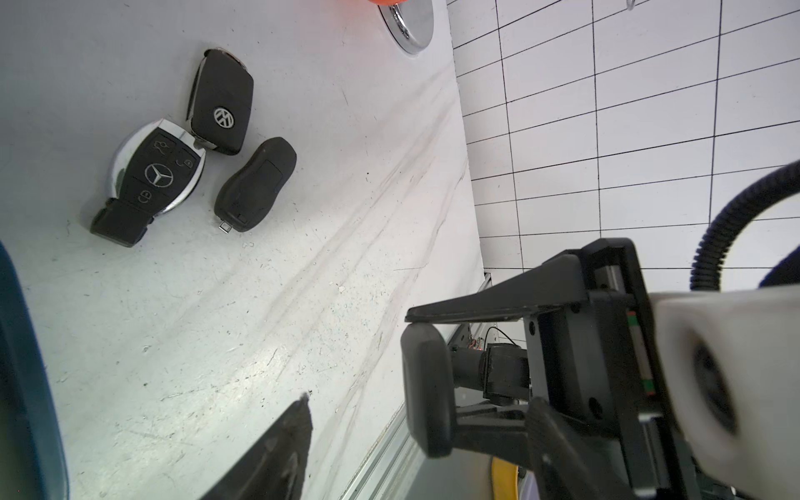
The longest visible dimension of the black car key @ <248, 193> is eight centimetres.
The estimated depth of the black car key @ <248, 193> from the camera is twenty centimetres.
